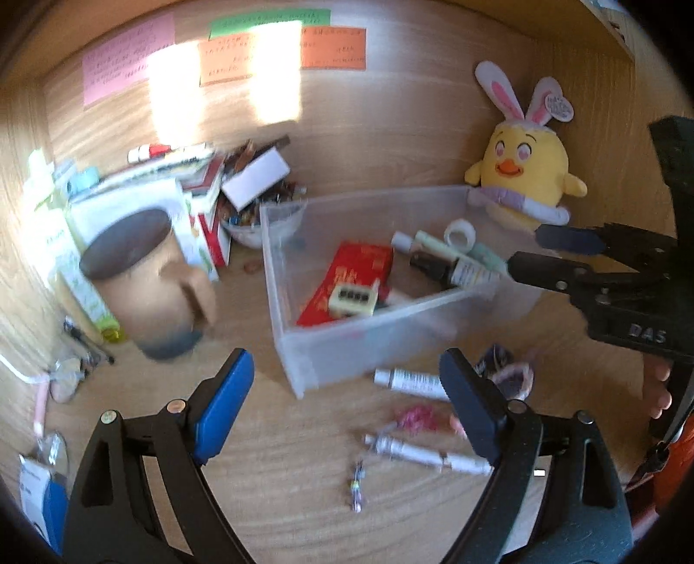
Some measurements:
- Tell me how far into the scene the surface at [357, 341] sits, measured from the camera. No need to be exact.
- 6 in
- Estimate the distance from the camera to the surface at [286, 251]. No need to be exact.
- 11 in
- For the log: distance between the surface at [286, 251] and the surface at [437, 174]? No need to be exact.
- 11 in
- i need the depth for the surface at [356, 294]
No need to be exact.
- 8 in
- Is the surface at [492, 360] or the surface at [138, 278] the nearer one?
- The surface at [138, 278]
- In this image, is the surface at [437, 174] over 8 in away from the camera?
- Yes
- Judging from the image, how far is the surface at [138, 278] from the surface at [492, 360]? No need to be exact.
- 11 in
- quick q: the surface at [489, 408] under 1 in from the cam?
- No
